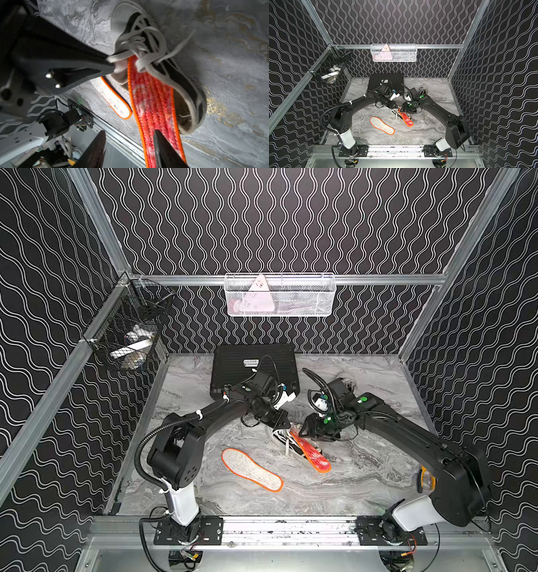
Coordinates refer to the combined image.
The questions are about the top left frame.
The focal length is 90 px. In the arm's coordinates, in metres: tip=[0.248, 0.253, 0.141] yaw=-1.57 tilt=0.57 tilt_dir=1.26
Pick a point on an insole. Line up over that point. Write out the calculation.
Insole: at (152, 94)
Spot straight below the gripper: (148, 111)
Gap right in the image ≈ 0.001 m
Gap up in the image ≈ 0.020 m
Image right, in the arm's axes = (cos(yaw), sin(yaw)) = (cos(-1.57), sin(-1.57)) = (0.001, -1.000)
Image up, in the arm's axes = (-sin(yaw), cos(yaw)) = (1.000, 0.001)
Move = gap right * image right + gap up * image up = 0.001 * (0.001, -1.000) + 0.020 * (1.000, 0.001) = (0.020, -0.001) m
Target = tip + move = (0.248, 0.253) + (0.020, -0.001) = (0.268, 0.252) m
Distance to move = sqrt(0.020^2 + (-0.001)^2) = 0.02002 m
Lined up before moving (within 0.02 m)? 0.02002 >= 0.02, so no
